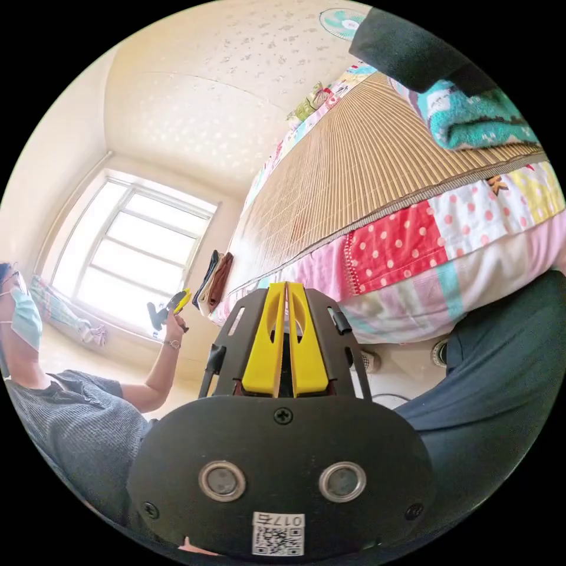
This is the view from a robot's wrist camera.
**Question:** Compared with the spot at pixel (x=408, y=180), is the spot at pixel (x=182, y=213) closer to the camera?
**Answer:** no

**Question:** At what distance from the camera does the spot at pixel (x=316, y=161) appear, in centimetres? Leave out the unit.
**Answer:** 37.6

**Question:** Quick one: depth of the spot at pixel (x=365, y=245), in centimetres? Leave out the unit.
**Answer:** 17.1

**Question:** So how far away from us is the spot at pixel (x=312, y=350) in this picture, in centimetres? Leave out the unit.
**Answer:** 7.2

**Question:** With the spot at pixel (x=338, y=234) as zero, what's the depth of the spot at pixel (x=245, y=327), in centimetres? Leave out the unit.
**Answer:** -12.4

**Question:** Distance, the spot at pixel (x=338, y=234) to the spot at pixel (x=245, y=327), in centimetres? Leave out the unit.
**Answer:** 18.3

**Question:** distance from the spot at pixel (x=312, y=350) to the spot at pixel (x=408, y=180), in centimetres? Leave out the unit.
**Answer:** 20.3

